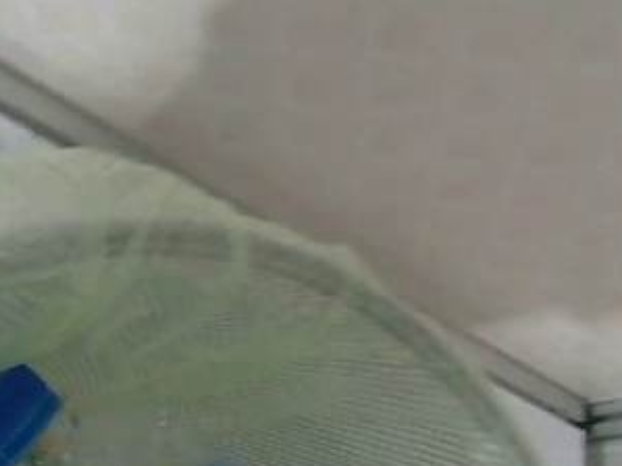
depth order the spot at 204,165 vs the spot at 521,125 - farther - The spot at 204,165.
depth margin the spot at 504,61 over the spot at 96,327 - 22 cm.
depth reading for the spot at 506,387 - 73 cm.
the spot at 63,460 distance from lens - 24 cm.
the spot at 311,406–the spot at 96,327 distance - 8 cm.
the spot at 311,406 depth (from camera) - 24 cm.
